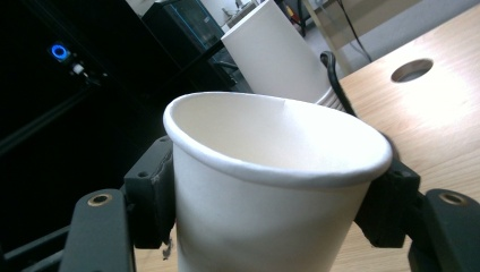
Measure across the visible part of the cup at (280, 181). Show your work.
Actual size ≈ 5.0 cm
Endpoints: (176, 181), (369, 181)
Size in pixels = 369 - 176 = 193 px
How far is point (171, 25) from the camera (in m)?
1.406
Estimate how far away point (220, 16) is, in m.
4.996
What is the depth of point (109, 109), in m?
1.308
